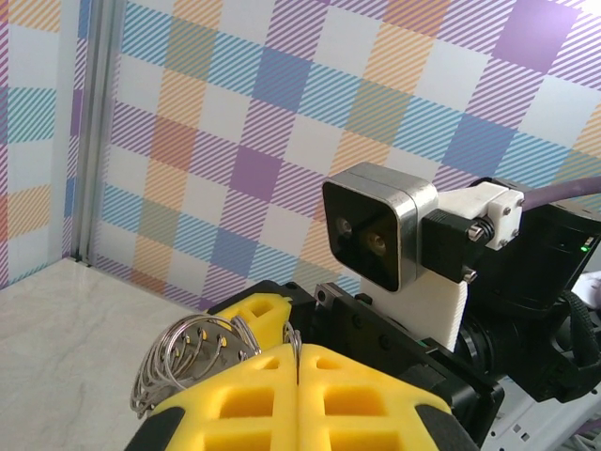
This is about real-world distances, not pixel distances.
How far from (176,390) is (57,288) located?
2.258 feet

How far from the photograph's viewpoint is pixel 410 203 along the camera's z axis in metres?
0.13

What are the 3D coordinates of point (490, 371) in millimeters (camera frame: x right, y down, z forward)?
(105, 77, 195)

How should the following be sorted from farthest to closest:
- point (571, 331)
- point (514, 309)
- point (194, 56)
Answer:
point (194, 56) > point (571, 331) > point (514, 309)

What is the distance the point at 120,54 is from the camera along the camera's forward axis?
2.248ft

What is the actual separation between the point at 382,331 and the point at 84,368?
1.837ft

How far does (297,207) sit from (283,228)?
5.3cm

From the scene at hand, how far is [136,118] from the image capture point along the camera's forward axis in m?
0.72

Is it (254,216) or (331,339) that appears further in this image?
(254,216)

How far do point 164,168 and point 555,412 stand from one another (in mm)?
719

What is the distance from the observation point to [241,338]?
147mm

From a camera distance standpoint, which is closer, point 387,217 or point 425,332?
point 387,217

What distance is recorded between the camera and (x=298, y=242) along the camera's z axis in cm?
73.1

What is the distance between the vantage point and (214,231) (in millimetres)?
764

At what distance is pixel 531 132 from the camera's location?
0.58 meters

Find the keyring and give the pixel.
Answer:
[186, 361]

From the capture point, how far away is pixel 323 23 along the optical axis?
1.958 ft

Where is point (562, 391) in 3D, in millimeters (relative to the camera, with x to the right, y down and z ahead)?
(158, 97, 216)
